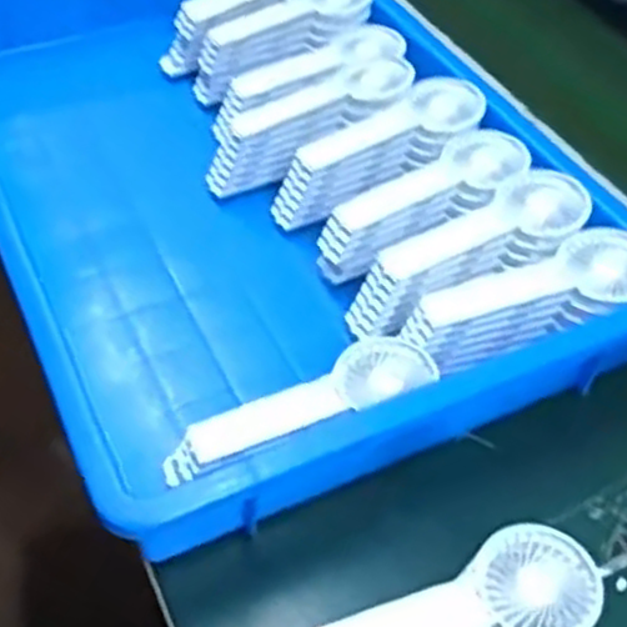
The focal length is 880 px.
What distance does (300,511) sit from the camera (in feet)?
1.69

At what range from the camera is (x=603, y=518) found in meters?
0.50

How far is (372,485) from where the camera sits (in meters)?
0.52

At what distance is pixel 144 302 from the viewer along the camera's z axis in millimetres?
610

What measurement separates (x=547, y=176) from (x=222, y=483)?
31.0 cm

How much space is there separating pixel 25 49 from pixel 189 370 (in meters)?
0.40

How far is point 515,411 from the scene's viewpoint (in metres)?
0.54

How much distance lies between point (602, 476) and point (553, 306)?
0.336ft

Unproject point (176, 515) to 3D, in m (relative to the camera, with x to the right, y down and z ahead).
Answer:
(-0.065, 0.096, 0.420)

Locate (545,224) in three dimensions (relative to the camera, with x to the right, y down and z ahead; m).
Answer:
(0.148, -0.057, 0.562)

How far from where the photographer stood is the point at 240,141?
0.63 meters

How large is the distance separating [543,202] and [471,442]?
16.4cm

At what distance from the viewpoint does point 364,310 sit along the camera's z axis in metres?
0.56

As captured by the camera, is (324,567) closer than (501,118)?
Yes

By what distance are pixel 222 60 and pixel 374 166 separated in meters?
0.18

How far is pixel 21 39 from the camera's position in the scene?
77.9 centimetres

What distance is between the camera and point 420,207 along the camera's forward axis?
0.59 m

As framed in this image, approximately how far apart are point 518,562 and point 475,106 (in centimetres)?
33.5

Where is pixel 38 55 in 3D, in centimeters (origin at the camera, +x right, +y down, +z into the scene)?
(-25.0, -23.5, 78.1)
